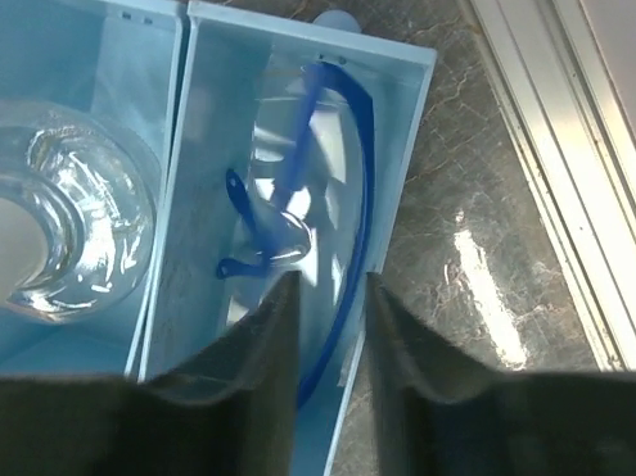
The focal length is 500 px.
Input: Give the depth of the spot at pixel 335,317 relative to the camera. Use meters. Number only.
Output: 0.230
Input: Measure how far the spot at pixel 604,471 and the spot at pixel 343,62 are from each other. Use meters. Number only.
Output: 0.187
Input: Please give distance of the spot at pixel 595,44 from the spot at pixel 335,317. Use meters. Number only.
Output: 0.160
Input: Could you estimate how far the spot at pixel 145,207 is from the camera (meters)? Number only.
Output: 0.173
Input: Find the distance between the spot at pixel 536,44 and the camera. Use meters. Number only.
Output: 0.202
Input: When you look at this photo, can you tell me which of the two, the spot at pixel 614,309 or the spot at pixel 604,471, is positioned farther away from the camera that took it?
Output: spot at pixel 614,309
